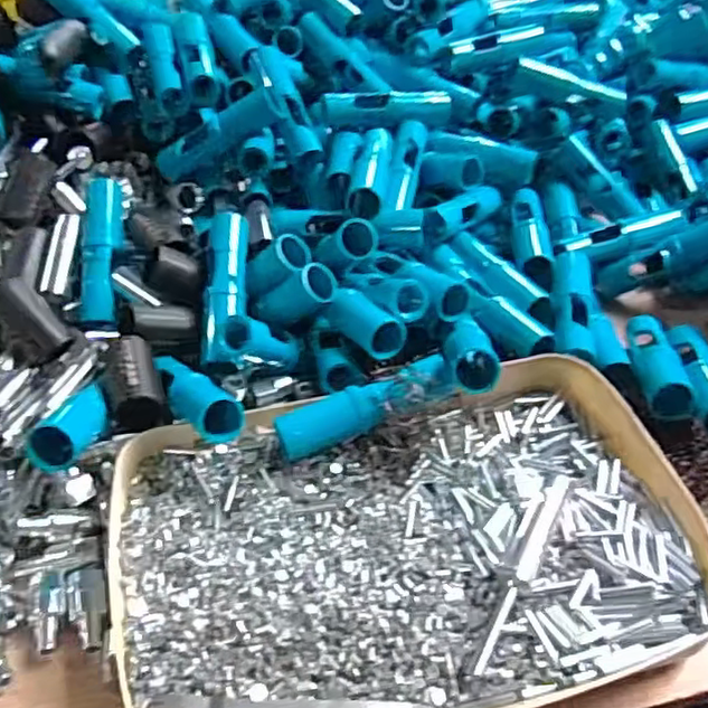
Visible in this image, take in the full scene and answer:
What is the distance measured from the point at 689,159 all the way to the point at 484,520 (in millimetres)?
491

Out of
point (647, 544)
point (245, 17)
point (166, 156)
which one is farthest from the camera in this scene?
point (245, 17)

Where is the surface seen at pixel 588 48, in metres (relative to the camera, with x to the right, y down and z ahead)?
(0.262, -0.338, 0.846)

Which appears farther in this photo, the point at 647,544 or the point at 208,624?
the point at 647,544

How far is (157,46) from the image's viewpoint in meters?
0.691

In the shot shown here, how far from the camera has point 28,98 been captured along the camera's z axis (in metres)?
0.646

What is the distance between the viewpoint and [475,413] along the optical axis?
52.8cm

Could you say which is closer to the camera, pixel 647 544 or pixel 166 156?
pixel 647 544

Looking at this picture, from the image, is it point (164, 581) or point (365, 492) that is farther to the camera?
point (365, 492)

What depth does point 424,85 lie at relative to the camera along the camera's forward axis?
729mm

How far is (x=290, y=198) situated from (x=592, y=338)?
0.988ft

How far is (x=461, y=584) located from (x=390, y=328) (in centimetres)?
17.7

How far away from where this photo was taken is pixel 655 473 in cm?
45.2

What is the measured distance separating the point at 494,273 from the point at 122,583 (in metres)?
0.376

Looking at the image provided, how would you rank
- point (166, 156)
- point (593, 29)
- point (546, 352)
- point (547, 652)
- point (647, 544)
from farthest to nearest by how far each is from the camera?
point (593, 29)
point (166, 156)
point (546, 352)
point (647, 544)
point (547, 652)

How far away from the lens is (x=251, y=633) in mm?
367

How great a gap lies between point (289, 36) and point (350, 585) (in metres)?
0.571

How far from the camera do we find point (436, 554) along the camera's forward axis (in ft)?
1.363

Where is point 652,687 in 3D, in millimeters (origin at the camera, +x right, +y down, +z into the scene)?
(169, 190, 400)

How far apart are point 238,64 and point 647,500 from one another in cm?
51.7

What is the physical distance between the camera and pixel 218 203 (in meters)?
0.648

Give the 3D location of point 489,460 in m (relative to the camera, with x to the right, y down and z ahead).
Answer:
(0.092, 0.074, 0.489)

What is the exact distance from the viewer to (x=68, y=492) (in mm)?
461
